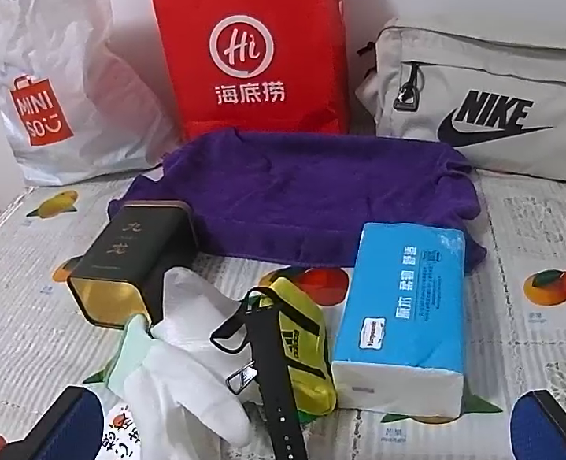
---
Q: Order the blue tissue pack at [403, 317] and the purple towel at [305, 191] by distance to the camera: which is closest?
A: blue tissue pack
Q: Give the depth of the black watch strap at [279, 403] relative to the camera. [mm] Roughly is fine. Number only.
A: 290
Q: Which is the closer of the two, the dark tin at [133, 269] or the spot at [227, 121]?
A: dark tin at [133, 269]
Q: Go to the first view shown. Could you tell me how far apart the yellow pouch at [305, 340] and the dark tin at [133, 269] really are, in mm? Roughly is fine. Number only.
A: 155
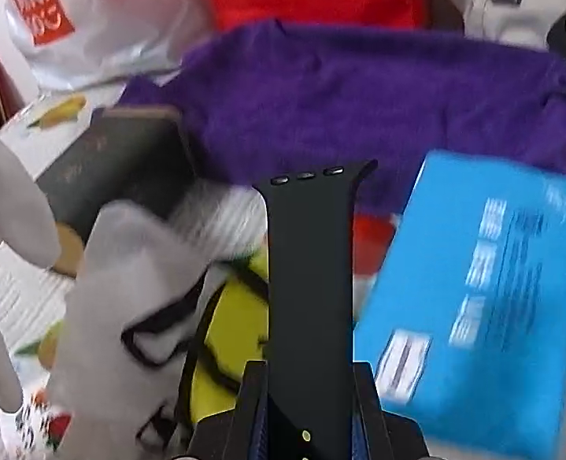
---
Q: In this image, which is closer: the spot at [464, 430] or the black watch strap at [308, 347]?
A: black watch strap at [308, 347]
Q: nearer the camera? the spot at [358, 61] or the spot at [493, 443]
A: spot at [493, 443]
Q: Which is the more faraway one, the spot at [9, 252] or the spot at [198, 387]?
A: spot at [9, 252]
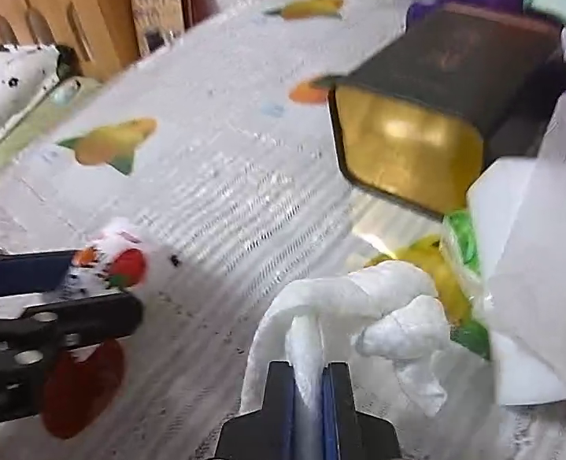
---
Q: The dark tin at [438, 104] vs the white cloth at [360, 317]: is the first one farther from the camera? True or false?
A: true
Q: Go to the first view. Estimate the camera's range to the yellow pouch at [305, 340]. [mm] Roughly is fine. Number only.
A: 362
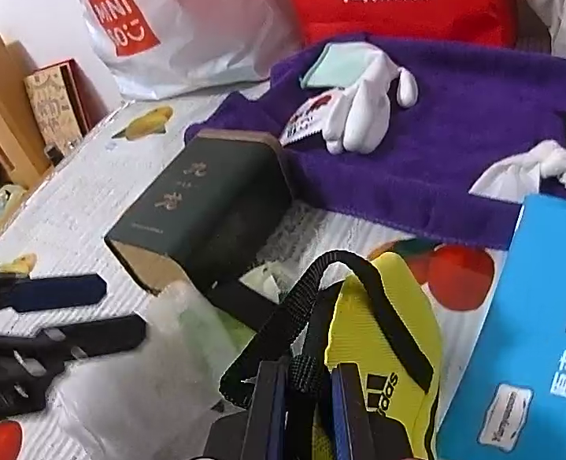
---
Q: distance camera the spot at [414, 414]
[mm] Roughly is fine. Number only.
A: 150
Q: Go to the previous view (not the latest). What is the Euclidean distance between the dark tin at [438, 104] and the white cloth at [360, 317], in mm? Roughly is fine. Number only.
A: 103
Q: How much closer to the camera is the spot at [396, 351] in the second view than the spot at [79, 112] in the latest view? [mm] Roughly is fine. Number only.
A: 736
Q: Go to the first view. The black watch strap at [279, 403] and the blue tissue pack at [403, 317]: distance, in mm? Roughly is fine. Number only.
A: 103
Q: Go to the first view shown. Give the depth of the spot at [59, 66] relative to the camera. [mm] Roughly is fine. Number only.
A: 546
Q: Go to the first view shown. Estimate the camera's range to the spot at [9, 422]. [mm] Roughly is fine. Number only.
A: 344
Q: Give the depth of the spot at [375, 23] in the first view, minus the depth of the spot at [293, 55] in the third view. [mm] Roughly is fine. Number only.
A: 288
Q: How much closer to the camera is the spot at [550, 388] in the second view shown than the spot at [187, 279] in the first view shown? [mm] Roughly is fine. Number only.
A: 220
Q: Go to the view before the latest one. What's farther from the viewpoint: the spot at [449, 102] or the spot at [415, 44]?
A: spot at [415, 44]
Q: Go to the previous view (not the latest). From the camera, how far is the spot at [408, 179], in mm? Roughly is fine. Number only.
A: 223
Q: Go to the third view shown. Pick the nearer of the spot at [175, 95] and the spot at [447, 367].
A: spot at [447, 367]
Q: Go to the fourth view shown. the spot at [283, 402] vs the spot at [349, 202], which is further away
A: spot at [349, 202]
